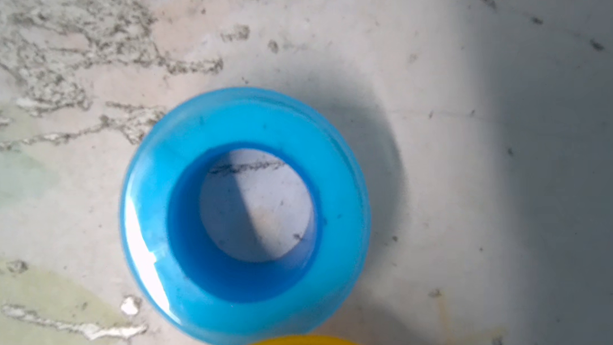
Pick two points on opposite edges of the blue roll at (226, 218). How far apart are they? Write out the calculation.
Actual size: about 5.5 cm
Opposite edges: (123, 242), (366, 187)
Size in pixels = sqrt((366 - 123)^2 + (242 - 187)^2) = 249 px
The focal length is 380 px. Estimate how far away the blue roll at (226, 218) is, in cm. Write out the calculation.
Distance from the camera = focal length * actual size / size in pixels = 380 * 5.5 / 249 = 8.4 cm
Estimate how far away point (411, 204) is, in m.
0.106
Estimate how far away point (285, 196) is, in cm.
10.6
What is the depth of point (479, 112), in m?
0.103
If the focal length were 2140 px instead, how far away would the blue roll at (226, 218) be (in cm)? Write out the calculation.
Distance from the camera = focal length * actual size / size in pixels = 2140 * 5.5 / 249 = 47.3 cm
